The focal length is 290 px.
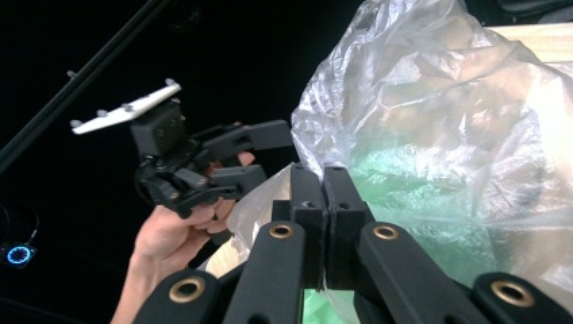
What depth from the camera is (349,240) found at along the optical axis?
79 mm

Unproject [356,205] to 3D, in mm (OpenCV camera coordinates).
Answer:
(19, 12, 80)

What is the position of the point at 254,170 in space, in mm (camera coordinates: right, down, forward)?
(-22, 6, 210)

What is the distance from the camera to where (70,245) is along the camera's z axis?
1.08 meters

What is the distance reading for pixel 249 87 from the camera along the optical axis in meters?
1.06

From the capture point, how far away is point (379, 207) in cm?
13.5

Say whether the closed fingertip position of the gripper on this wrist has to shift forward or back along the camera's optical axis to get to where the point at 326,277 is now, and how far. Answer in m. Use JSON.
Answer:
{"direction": "back", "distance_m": 0.028}

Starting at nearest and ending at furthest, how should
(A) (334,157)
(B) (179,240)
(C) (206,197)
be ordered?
1. (A) (334,157)
2. (C) (206,197)
3. (B) (179,240)

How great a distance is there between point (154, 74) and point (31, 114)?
1.160ft

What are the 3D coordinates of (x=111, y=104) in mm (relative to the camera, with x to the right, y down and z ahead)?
(-543, -183, 911)

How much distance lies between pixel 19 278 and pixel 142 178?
3.876 ft

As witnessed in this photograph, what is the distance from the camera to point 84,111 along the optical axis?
2.911ft

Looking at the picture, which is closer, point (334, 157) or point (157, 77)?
point (334, 157)

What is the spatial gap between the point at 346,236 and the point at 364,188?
6.6cm

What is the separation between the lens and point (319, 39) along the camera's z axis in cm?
106.5

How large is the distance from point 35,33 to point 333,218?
102.7cm

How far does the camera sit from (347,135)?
0.473 ft

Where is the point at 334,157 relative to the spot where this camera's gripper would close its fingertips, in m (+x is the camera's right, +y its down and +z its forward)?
(0.014, -0.011, 0.026)

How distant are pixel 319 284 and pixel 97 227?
1.25m

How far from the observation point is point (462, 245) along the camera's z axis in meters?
0.11

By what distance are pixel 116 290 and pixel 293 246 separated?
144.3 centimetres

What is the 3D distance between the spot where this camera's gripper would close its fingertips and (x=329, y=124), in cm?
4.7

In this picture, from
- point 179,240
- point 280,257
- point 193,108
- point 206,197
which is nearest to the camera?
point 280,257

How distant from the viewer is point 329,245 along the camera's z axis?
0.08 meters

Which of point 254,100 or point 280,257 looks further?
point 254,100

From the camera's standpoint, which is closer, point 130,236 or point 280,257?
point 280,257

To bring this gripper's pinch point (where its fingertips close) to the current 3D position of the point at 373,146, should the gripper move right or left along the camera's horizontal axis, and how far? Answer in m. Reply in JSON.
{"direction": "right", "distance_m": 0.035}
